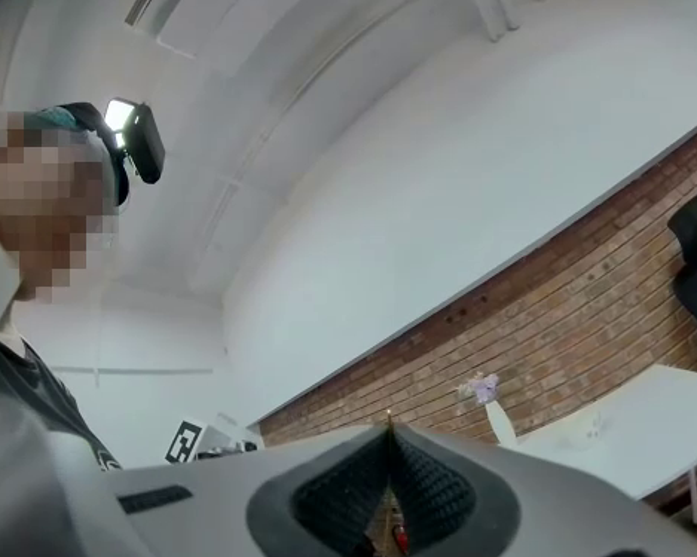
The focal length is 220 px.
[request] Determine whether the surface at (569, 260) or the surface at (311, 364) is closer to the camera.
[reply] surface at (569, 260)
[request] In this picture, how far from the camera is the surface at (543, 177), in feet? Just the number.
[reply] 2.4
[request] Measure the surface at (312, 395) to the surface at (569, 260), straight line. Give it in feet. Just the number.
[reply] 6.0
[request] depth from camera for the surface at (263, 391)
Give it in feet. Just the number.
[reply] 6.1
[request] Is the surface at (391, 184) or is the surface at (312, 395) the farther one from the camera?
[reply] surface at (312, 395)
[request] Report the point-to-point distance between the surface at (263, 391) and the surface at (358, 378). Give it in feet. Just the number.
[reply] 3.5
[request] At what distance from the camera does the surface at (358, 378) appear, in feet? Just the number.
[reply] 4.3
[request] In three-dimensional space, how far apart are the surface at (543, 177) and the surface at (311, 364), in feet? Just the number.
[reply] 5.4
